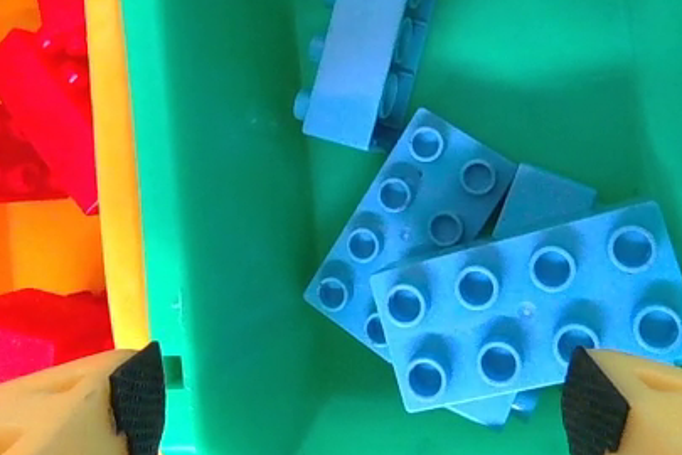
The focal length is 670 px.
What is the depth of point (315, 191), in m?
0.207
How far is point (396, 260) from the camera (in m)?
0.176
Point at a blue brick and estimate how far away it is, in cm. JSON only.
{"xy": [494, 315], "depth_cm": 14.1}
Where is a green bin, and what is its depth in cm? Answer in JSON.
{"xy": [595, 49], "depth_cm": 18.6}
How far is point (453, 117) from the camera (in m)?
0.197
